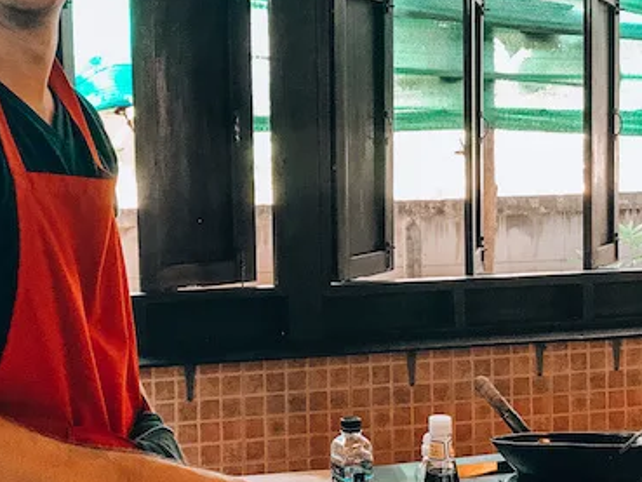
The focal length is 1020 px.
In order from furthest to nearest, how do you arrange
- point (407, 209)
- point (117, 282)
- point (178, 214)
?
point (407, 209) → point (178, 214) → point (117, 282)

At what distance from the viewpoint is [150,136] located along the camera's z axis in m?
3.40

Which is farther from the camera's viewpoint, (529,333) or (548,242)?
(548,242)

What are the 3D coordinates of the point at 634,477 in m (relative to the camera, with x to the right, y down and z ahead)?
(0.66, 0.50, 2.20)

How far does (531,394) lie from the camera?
384 centimetres

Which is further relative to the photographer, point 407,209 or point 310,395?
point 407,209

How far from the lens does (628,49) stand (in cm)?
502

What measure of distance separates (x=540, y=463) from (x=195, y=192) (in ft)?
5.59

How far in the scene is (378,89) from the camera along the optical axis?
3.69 meters

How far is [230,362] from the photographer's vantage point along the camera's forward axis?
3.49m

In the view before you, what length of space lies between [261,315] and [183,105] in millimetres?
797

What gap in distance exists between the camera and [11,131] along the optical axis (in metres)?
1.24

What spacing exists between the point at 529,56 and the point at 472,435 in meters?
2.02

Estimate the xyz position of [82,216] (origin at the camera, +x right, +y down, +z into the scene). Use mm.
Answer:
(-307, -31, 1298)

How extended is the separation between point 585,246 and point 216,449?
1588 mm

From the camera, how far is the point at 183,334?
3.55 metres

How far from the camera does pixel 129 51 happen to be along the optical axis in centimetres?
332

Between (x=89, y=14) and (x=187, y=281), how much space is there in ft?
3.25

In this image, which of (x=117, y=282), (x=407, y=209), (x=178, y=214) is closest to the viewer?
(x=117, y=282)

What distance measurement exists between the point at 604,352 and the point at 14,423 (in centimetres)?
320

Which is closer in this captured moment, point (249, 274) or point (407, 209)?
point (249, 274)

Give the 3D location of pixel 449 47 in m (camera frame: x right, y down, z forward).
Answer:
(0.56, -0.85, 4.45)

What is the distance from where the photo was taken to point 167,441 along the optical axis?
1.45 meters
